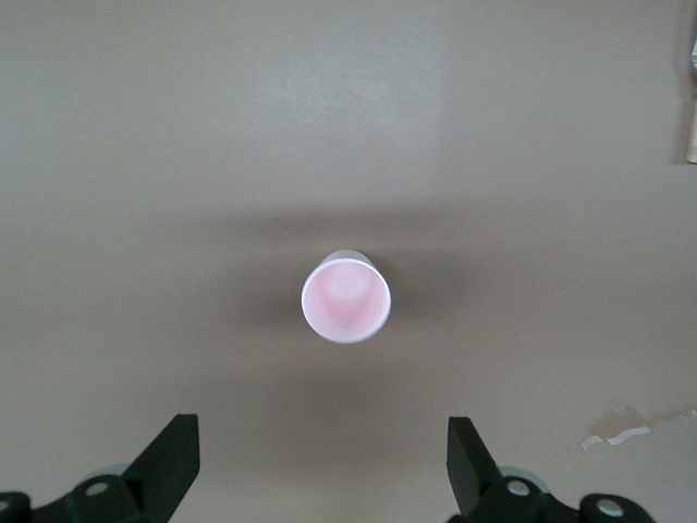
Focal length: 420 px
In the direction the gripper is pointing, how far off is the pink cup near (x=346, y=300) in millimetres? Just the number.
281
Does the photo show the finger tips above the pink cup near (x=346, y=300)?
no
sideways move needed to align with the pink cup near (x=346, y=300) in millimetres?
5 right
